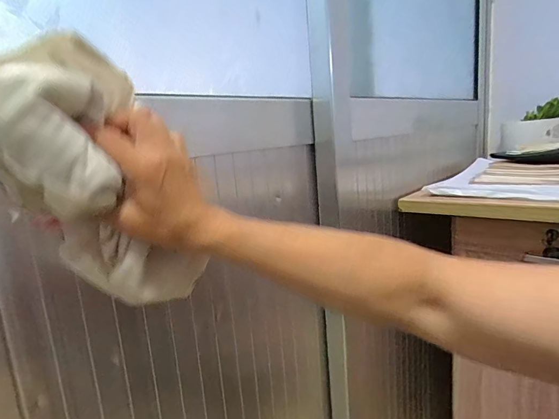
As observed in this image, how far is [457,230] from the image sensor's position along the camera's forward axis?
25.90 inches

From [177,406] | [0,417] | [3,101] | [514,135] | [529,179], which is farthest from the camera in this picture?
[514,135]

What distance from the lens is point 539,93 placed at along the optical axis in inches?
34.78

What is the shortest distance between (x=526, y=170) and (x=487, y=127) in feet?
1.446

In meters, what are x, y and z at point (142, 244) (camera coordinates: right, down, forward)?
(-0.114, 0.029, 0.286)

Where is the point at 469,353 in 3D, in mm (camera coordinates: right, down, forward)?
(136, 104, 272)

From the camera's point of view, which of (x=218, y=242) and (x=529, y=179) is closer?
(x=218, y=242)

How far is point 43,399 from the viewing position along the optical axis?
29.3 centimetres

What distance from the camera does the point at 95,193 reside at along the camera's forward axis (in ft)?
0.804

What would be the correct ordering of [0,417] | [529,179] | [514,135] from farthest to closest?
[514,135] > [529,179] > [0,417]

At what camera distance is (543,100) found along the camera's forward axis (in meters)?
0.903

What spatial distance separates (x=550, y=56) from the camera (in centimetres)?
76.8

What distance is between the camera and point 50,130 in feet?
0.714

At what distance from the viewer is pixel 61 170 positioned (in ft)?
0.735

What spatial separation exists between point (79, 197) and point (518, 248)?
655 mm

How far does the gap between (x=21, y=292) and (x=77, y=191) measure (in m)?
0.115

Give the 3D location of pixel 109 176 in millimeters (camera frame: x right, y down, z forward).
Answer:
(-125, -24, 253)

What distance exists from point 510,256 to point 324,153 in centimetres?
35.6

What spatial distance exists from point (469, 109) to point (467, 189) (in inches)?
15.19

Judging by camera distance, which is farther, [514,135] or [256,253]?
[514,135]

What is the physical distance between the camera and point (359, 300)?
29.4cm

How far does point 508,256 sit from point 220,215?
0.554m

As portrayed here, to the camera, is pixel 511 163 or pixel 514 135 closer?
pixel 511 163
